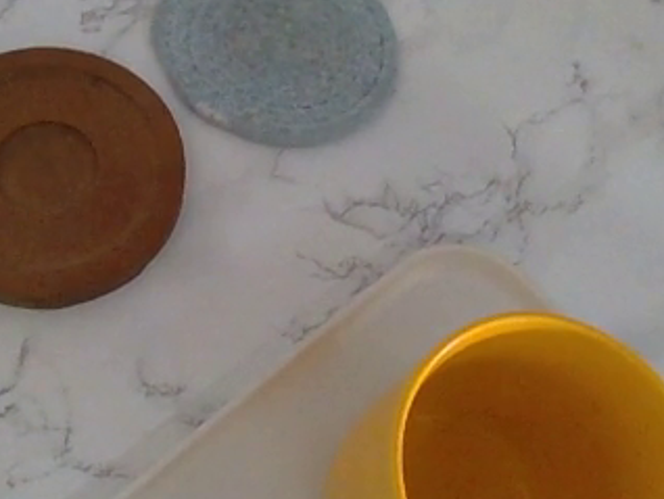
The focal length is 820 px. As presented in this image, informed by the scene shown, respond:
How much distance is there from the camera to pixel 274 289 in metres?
0.314

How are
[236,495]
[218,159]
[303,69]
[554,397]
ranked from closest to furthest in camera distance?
[554,397]
[236,495]
[218,159]
[303,69]

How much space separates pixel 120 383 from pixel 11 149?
102 mm

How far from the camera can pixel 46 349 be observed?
0.286 m

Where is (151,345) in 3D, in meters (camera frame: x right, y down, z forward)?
(-0.066, 0.035, 0.295)

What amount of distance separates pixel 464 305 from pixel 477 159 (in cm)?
7.2

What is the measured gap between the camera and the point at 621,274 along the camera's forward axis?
1.139 feet

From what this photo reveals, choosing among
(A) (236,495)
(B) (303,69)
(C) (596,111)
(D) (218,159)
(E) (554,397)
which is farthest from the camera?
(C) (596,111)

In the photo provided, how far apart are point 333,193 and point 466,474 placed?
12.1 cm

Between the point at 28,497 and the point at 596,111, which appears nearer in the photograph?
the point at 28,497

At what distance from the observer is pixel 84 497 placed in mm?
269

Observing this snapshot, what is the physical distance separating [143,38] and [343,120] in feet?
0.309

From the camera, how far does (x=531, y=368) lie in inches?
9.42

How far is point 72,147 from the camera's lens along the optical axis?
12.34 inches

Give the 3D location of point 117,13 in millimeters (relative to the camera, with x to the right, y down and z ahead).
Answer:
(-94, -104, 352)

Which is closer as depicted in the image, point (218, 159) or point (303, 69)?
point (218, 159)

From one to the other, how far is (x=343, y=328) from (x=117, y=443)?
0.091 metres

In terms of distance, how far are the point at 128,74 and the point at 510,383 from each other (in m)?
0.191

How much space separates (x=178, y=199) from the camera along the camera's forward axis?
312 millimetres

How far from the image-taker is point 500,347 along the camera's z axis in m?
0.229

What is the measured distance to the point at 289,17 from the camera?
1.190ft

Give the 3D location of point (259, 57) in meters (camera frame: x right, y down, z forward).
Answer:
(-0.031, -0.083, 0.351)

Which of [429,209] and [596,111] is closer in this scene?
[429,209]
